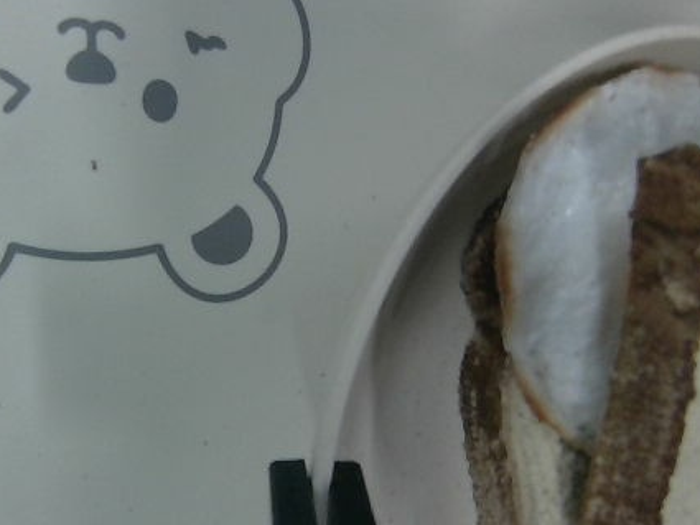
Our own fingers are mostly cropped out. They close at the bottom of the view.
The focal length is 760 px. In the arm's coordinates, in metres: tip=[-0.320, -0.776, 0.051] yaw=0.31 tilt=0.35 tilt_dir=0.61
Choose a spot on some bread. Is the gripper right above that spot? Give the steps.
Bread: pixel (679, 506)
Spot straight below the gripper: (243, 452)
Error right in the image ≈ 0.071 m
Error up in the image ≈ 0.000 m
Image right, in the arm's axes = (cos(yaw), sin(yaw)) = (cos(0.31), sin(0.31)) = (0.952, 0.305)
Image up, in the arm's axes = (-sin(yaw), cos(yaw)) = (-0.305, 0.952)
Move = error right × image right + error up × image up = 0.071 × (0.952, 0.305) + 0.000 × (-0.305, 0.952) = (0.068, 0.022) m
New position = tip + move = (-0.320, -0.776) + (0.068, 0.022) = (-0.252, -0.754) m
Length of the move = √(0.068² + 0.022²) = 0.071 m
Lined up (within 0.02 m)? 0.071 ≥ 0.02, so no
